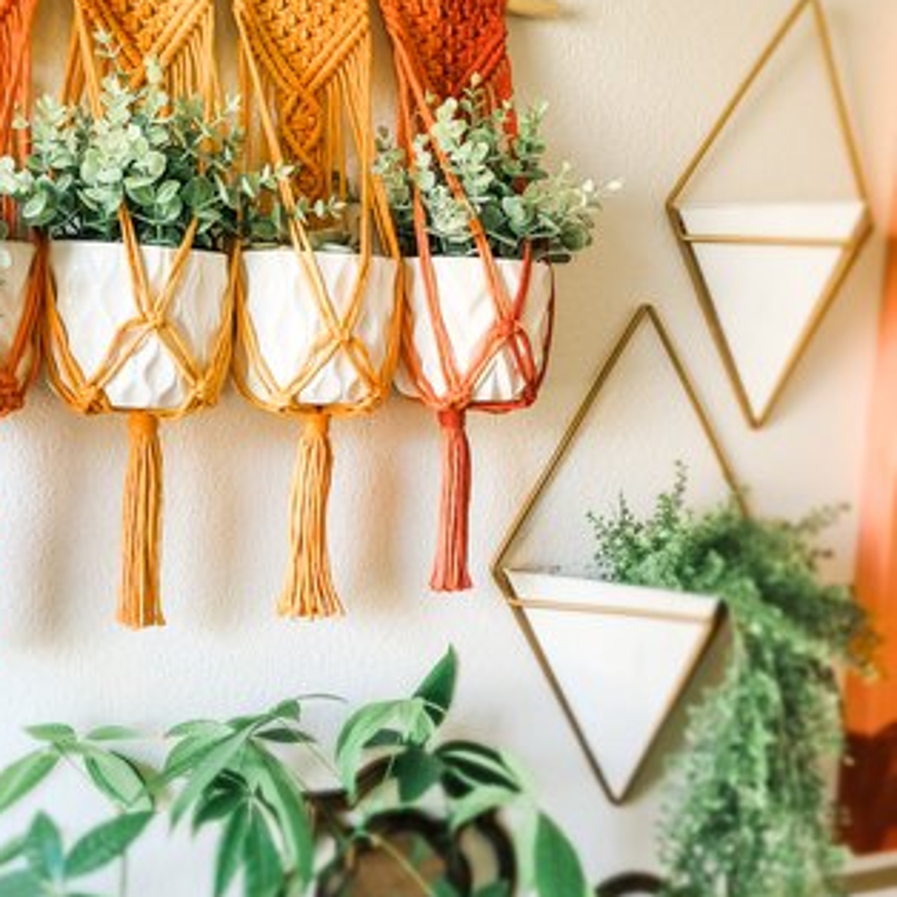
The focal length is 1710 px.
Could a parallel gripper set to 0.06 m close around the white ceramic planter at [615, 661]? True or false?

False.

